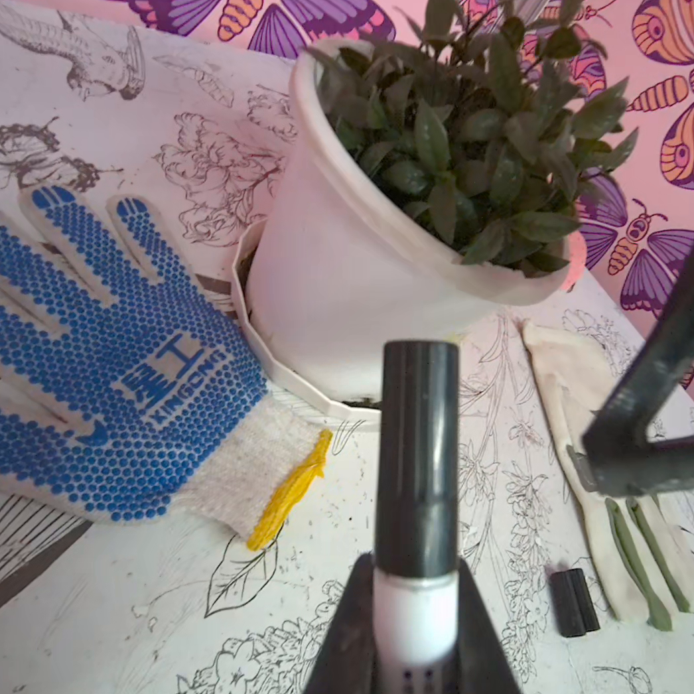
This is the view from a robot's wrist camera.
If the blue-dotted glove slid steadily rightward across the picture while the black pen cap located at (418, 526) stayed put, would their side-to-side gap shrink at first? yes
Two claims: the blue-dotted glove is to the left of the plant, or the blue-dotted glove is to the right of the plant, from the camera's view. Which direction appears in the true claim: right or left? left
Would lifting the plant straight up in the picture leave it on the right side of the image? yes
